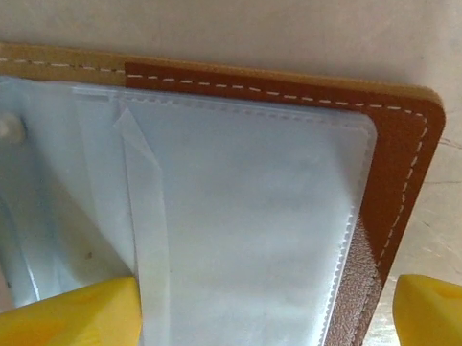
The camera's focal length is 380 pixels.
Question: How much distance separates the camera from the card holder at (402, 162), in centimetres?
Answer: 7.6

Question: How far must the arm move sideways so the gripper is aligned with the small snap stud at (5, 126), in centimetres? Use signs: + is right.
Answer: -5.1

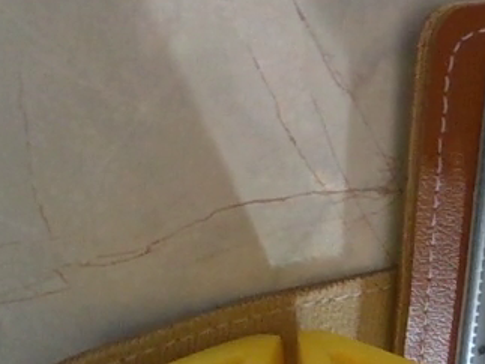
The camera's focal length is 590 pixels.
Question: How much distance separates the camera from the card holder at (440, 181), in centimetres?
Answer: 8.5

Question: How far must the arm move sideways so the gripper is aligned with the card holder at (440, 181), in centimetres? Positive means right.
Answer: 2.2

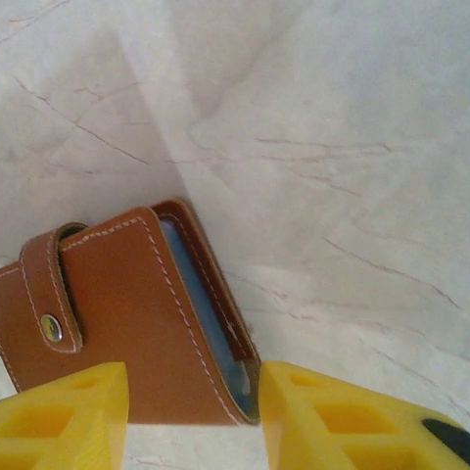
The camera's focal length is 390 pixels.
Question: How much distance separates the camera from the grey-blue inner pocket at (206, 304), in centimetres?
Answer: 11.6

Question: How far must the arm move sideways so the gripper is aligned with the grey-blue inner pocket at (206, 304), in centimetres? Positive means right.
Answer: 0.4

